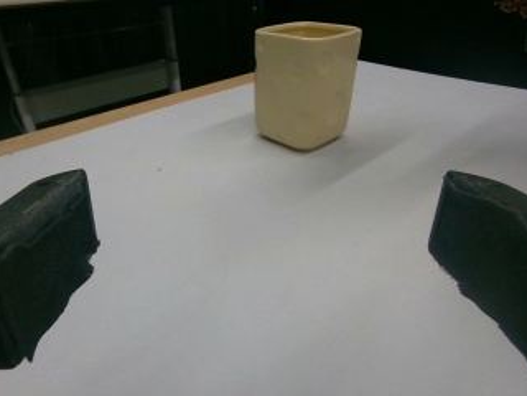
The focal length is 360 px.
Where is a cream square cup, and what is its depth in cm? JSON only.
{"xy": [305, 51], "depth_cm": 31.2}
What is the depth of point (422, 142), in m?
0.386
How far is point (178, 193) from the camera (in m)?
0.314
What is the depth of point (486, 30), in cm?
62.6
